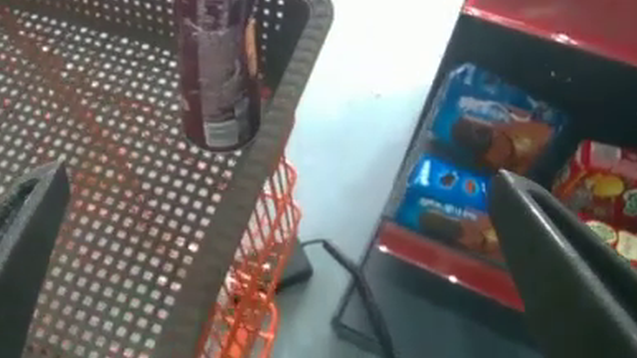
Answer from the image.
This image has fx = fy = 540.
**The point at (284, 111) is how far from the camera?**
about 378 mm

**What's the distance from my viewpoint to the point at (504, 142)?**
about 723 mm

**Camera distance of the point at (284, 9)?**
about 436 mm

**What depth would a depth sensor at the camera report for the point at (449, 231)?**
about 688 mm

